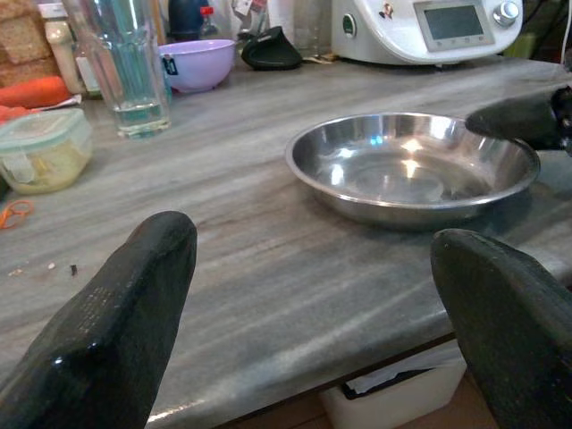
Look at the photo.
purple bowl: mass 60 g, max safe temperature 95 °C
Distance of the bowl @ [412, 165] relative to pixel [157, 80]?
Around 11.4 in.
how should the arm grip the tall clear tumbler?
gently, it may break
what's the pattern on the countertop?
grey streaks, marble-like
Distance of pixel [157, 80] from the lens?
Around 15.6 in.
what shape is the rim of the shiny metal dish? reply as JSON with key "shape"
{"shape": "round"}
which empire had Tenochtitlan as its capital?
the Aztec Empire
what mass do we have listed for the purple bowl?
The purple bowl's listed mass is 60 g.
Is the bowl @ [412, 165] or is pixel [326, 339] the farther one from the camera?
The bowl @ [412, 165].
